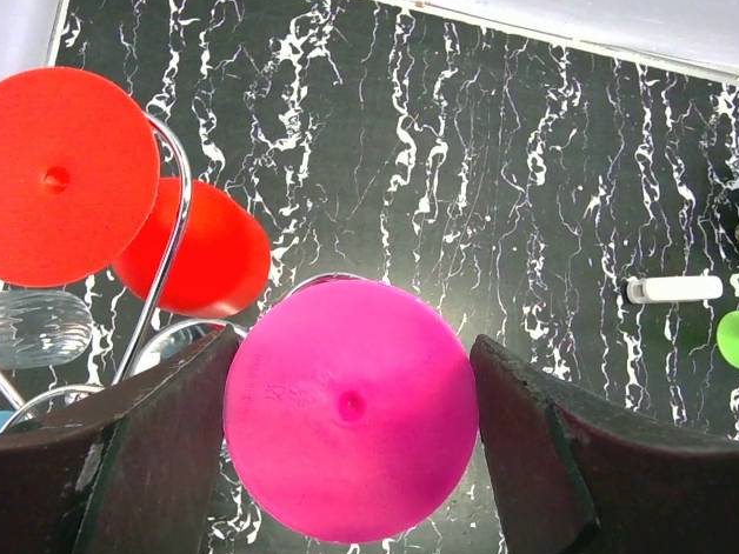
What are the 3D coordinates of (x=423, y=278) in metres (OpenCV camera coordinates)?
(0.061, 0.001, 0.528)

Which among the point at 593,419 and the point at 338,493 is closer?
the point at 593,419

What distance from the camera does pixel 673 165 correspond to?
2.035 ft

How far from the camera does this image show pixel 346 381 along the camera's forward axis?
0.430 feet

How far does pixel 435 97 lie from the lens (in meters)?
0.56

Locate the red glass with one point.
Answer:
[197,248]

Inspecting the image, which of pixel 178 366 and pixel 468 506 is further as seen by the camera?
pixel 468 506

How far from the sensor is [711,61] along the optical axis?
0.65 meters

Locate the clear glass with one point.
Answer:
(38, 328)

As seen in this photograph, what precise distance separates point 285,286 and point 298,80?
241mm

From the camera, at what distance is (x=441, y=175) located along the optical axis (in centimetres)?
55.1

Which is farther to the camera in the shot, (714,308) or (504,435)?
(714,308)

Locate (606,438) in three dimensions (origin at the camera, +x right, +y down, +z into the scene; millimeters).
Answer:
(34, 23, 67)

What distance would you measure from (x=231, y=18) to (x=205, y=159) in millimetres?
175

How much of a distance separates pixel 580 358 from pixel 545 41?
41.1cm

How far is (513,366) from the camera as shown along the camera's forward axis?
0.11m

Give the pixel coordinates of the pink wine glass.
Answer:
[351, 425]

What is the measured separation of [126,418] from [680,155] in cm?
73.9

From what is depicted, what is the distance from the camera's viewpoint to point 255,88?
521 mm

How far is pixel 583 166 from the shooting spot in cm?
59.2
